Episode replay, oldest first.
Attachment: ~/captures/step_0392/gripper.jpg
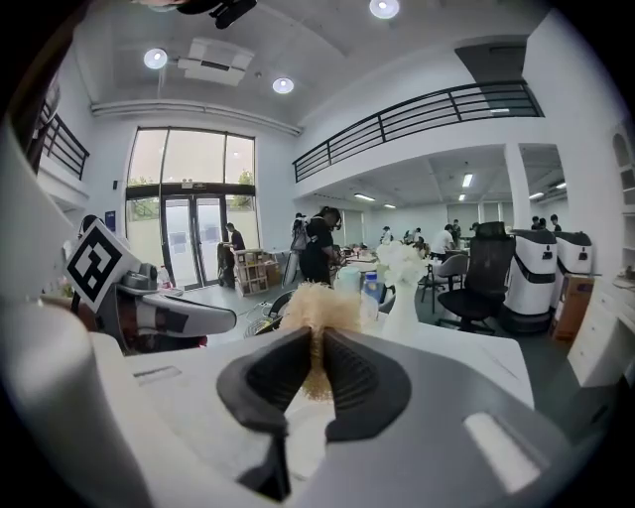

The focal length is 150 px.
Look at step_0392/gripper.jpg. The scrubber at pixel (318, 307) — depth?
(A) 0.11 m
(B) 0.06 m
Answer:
A
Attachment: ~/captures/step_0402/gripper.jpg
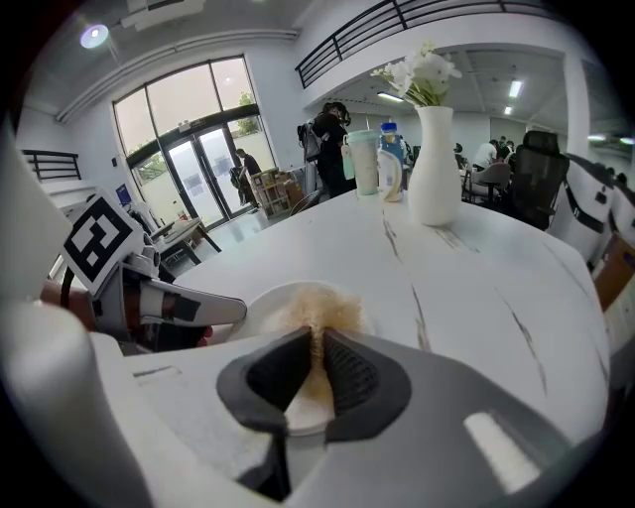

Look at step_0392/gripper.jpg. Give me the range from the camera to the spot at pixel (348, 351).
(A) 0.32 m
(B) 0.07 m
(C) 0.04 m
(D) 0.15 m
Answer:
B
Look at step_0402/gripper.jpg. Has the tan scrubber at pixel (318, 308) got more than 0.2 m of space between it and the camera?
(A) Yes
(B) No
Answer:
B
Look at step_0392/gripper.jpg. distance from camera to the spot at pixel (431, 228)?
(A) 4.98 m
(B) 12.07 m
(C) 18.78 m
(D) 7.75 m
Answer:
A
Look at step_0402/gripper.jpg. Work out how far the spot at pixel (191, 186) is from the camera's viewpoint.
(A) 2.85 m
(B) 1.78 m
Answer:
A
